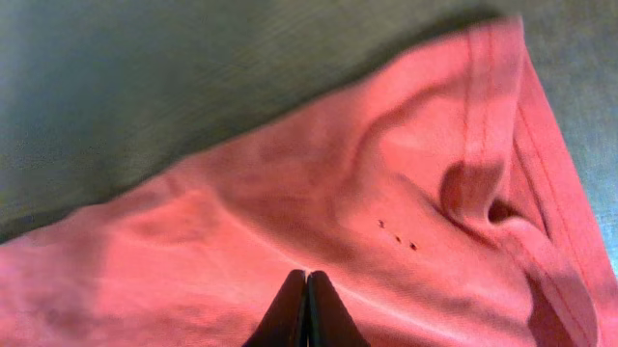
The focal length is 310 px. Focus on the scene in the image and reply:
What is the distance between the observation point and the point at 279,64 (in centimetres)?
14.5

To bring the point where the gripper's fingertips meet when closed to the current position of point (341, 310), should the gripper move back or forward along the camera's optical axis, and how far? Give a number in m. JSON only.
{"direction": "back", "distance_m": 0.028}

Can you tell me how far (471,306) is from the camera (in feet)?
0.424

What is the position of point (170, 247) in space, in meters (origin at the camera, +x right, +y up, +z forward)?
(-0.082, -0.045, 0.189)

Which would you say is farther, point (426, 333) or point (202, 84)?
point (202, 84)

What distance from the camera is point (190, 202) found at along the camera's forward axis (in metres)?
0.179

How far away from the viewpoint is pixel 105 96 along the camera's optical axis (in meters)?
0.192

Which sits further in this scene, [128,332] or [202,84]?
[128,332]

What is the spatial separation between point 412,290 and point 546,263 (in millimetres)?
51

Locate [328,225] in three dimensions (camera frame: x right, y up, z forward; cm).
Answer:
(1.1, -2.5, 14.9)

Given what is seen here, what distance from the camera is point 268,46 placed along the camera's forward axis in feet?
0.477

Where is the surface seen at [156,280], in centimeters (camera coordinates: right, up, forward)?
(-9.4, -6.8, 19.6)

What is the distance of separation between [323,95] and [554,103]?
0.086m

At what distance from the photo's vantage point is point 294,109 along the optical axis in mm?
146

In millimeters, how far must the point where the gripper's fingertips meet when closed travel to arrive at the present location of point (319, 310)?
29

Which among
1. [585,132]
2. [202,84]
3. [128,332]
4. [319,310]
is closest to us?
[319,310]

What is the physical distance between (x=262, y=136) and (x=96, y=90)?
0.121m

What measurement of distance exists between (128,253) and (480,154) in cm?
21.0

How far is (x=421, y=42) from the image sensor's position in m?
0.121

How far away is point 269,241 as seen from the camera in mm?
162

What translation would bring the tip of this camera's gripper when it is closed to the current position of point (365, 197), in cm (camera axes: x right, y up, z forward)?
(2.7, 2.4, 4.5)

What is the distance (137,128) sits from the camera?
18.6cm

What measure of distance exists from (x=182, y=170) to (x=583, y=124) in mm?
181

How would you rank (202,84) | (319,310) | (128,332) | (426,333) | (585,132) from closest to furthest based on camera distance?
(319,310), (585,132), (426,333), (202,84), (128,332)

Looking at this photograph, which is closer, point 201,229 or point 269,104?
point 269,104

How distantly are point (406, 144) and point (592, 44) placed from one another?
0.067m

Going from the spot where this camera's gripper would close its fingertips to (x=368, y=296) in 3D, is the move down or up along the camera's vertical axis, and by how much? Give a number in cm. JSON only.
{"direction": "down", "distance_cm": 2.2}
